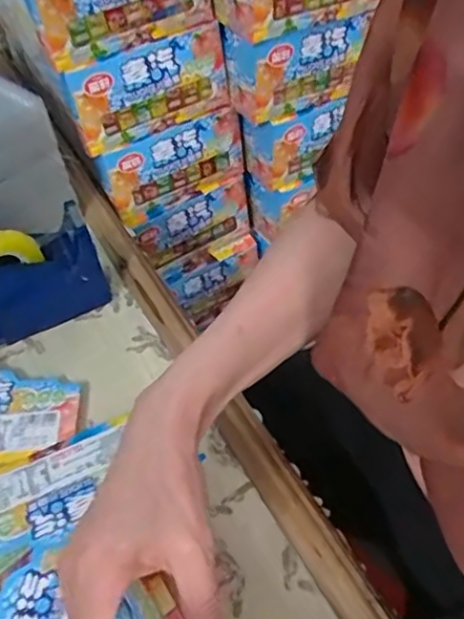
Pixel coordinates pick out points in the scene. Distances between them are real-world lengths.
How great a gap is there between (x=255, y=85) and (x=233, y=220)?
0.614ft

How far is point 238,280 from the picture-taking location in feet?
2.474

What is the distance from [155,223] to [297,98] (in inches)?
7.70

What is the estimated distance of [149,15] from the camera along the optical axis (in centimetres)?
51.2

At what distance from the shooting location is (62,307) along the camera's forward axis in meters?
0.512

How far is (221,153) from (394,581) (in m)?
0.431

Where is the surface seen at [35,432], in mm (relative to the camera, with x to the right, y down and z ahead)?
(-141, 88, 448)

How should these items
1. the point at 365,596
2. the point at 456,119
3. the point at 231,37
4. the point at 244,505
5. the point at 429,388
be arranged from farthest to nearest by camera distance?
the point at 231,37, the point at 244,505, the point at 365,596, the point at 429,388, the point at 456,119

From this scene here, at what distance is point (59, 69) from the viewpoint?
1.658 feet

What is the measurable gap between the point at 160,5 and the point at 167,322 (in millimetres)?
273

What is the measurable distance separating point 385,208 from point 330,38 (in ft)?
1.133

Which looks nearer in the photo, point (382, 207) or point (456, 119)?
point (456, 119)

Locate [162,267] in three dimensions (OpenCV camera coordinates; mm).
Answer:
(-79, -48, 693)

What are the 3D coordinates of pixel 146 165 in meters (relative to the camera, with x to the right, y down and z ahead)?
(-0.086, -0.144, 0.604)

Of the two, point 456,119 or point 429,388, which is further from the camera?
point 429,388

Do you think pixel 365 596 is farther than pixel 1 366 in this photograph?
No

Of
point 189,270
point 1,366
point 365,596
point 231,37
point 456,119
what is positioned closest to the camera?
point 456,119

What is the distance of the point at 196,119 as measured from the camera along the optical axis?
600mm

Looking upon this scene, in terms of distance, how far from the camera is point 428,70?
23.7 centimetres

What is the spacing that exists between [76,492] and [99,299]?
0.175m

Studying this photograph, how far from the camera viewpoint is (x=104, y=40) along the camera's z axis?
503mm

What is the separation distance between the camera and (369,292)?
0.308 metres

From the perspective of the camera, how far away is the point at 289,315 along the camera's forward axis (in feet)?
1.193
